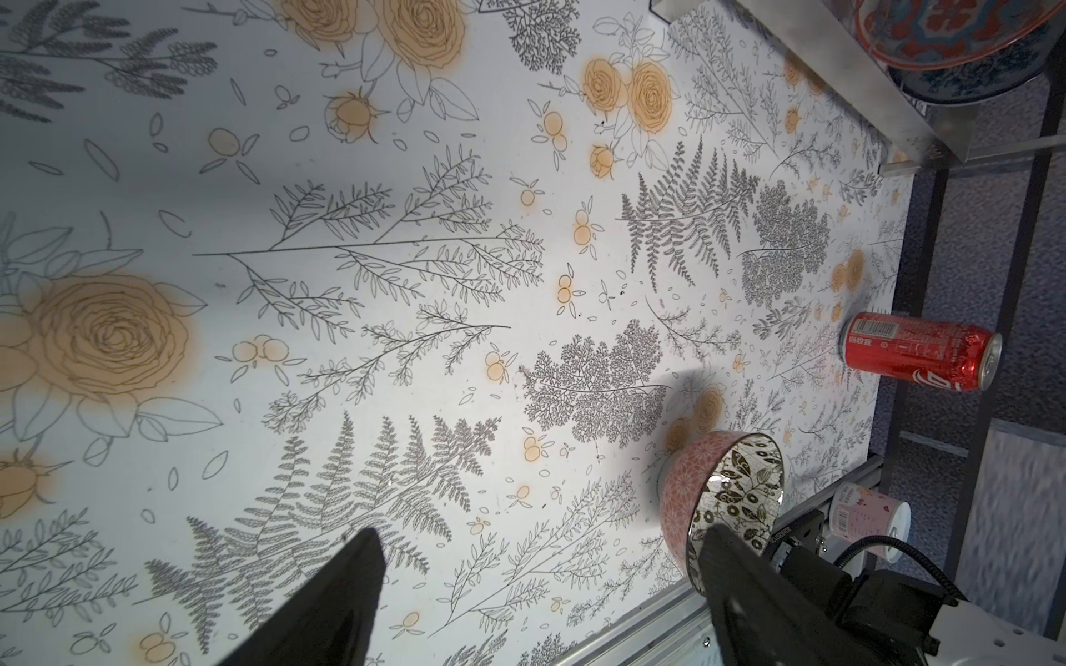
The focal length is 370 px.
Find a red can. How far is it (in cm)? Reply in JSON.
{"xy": [916, 357], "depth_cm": 38.5}
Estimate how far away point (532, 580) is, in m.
0.256
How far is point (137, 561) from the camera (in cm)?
14.8
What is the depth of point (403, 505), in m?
0.201
